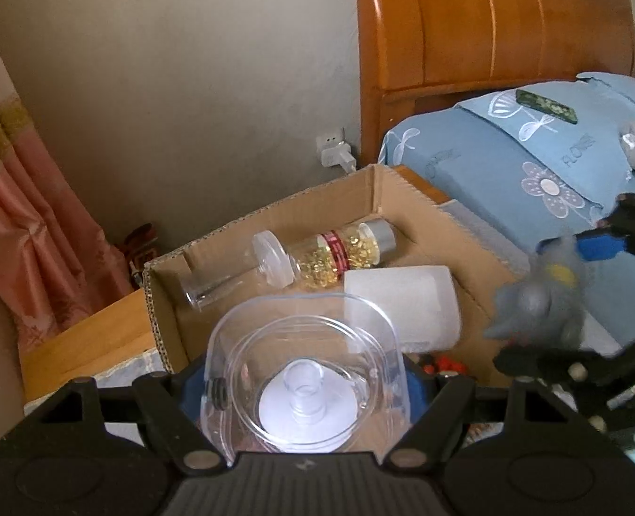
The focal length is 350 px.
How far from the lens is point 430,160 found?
0.66 meters

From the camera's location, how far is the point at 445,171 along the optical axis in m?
0.63

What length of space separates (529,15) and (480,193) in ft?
2.24

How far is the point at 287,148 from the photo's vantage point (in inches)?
36.24

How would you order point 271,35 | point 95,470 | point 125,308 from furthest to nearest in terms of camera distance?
1. point 271,35
2. point 125,308
3. point 95,470

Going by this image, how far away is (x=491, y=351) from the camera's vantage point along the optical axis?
0.853ft

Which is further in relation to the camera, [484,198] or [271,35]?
[271,35]

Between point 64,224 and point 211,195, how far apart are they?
43.8 centimetres

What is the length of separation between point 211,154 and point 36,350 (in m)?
0.64

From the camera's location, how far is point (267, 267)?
1.003 feet

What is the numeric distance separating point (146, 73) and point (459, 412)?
0.80 meters

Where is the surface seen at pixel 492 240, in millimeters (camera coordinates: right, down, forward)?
(200, -22, 366)

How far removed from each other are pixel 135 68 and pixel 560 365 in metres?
0.82

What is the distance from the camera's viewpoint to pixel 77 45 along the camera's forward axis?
49.2 centimetres

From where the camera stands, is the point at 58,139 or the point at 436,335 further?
the point at 58,139

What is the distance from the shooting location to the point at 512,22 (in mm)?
691

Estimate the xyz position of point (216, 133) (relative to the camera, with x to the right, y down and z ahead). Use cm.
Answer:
(-24.3, -30.7, 79.7)

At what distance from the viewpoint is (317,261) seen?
0.30 m

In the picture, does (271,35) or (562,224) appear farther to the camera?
(271,35)

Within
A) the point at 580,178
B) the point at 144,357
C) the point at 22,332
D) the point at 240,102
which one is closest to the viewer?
the point at 144,357

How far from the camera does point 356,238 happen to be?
30.5 centimetres

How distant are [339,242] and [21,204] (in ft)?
1.54

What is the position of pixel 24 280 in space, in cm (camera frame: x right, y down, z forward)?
(-48.9, 3.1, 43.6)
